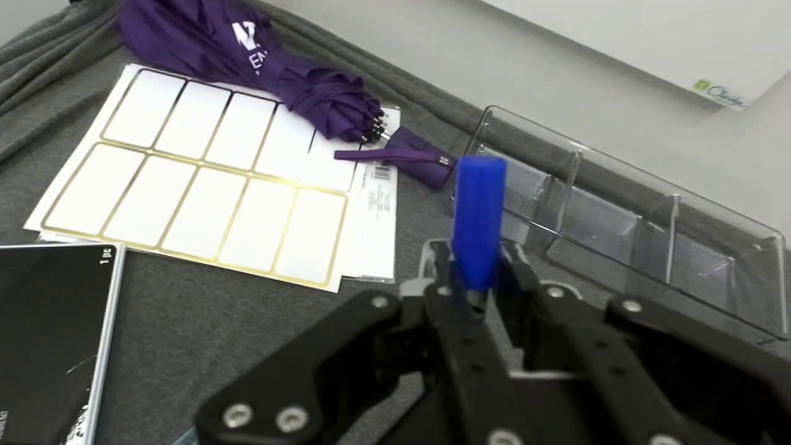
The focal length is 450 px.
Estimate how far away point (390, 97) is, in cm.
54.3
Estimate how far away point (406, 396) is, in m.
0.376
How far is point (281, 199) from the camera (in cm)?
44.7
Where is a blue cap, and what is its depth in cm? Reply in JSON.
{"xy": [479, 217], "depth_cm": 15.6}
